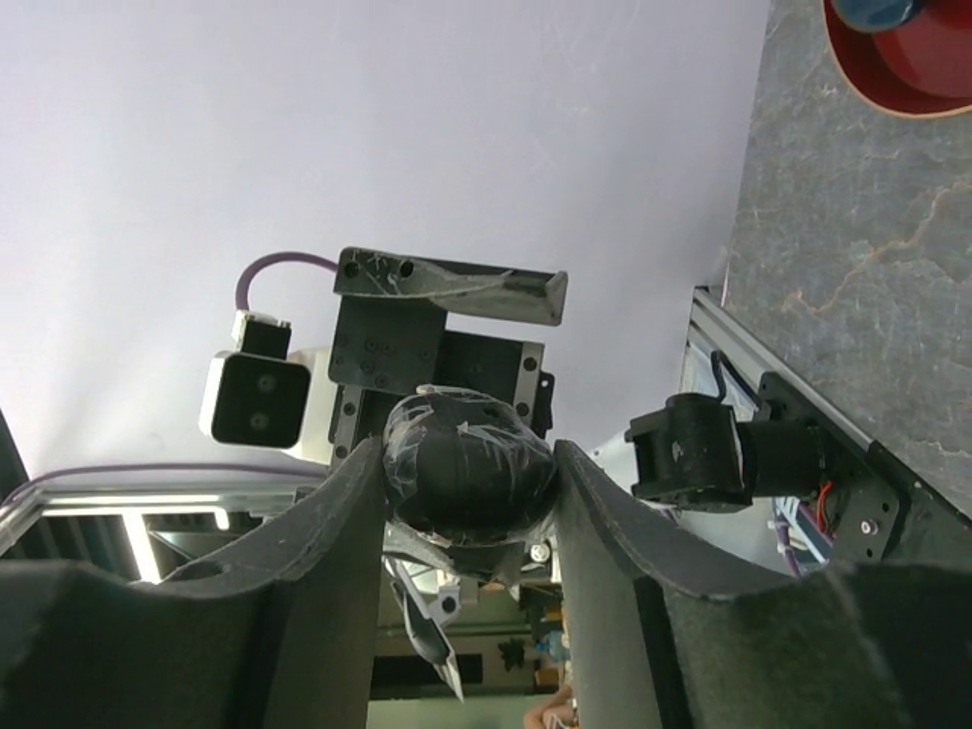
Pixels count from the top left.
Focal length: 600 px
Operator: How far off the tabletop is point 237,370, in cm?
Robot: 39.5
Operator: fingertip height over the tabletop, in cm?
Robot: 29.1
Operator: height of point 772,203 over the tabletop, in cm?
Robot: 0.0
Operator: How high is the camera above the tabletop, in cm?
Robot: 29.5
